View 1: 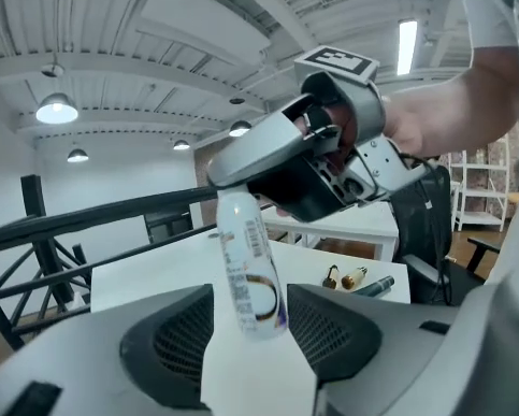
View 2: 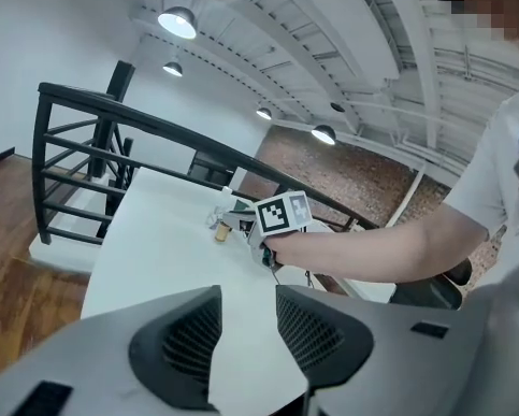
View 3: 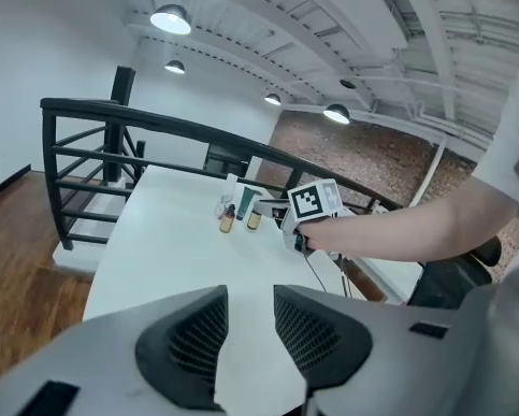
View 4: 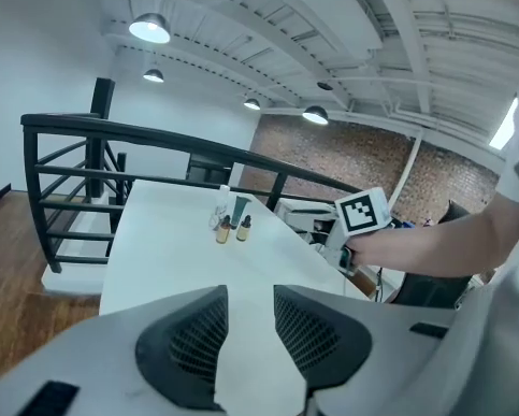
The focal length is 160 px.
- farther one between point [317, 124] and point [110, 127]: point [317, 124]
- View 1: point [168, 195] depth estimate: 690 millimeters
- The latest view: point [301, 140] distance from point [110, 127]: 5045 millimeters
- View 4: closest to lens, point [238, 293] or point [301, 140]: point [238, 293]
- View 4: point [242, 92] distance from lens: 5249 millimeters
